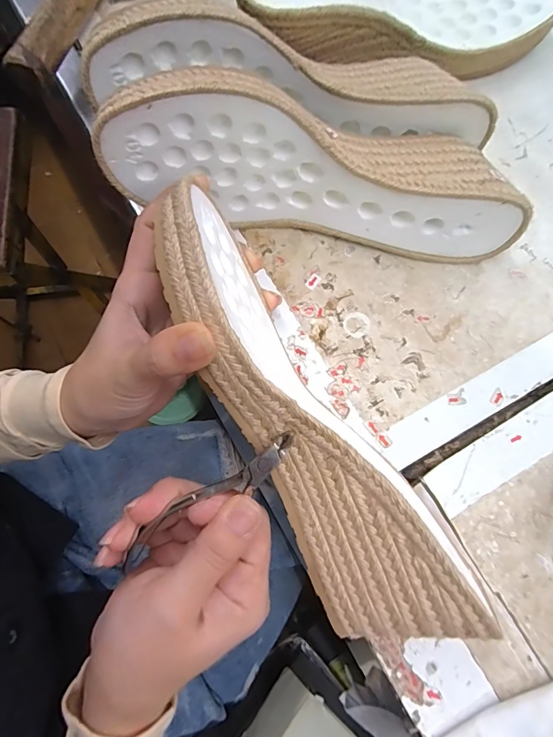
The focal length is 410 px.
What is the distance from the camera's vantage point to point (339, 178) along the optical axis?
0.836 ft

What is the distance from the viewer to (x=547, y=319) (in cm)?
28.3

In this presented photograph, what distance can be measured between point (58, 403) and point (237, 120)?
0.592 ft

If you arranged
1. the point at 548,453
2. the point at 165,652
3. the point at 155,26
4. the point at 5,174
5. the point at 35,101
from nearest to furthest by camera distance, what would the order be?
the point at 165,652, the point at 155,26, the point at 548,453, the point at 5,174, the point at 35,101

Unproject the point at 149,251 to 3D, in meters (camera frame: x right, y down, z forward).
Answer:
(-0.069, -0.063, 0.221)

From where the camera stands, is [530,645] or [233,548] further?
[530,645]

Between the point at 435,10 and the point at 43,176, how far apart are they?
1.29m

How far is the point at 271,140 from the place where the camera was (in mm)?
238

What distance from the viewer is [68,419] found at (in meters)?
0.22

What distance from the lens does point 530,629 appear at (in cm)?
22.6

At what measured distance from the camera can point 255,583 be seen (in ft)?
0.61

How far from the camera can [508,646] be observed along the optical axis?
22.4 cm

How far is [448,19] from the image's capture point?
33.3 cm

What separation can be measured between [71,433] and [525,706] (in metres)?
0.27

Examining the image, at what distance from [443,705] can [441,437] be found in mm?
141

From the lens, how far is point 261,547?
0.19m

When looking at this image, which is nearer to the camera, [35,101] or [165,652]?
[165,652]

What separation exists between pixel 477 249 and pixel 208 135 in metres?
0.18

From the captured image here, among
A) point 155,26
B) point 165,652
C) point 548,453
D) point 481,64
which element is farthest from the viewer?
point 481,64

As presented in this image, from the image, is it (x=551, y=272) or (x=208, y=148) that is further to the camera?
(x=551, y=272)

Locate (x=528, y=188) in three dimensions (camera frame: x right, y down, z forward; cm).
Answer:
(18.2, -13.0, 31.7)

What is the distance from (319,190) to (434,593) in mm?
230

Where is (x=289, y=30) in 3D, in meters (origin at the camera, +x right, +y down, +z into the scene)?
(0.007, -0.213, 0.270)
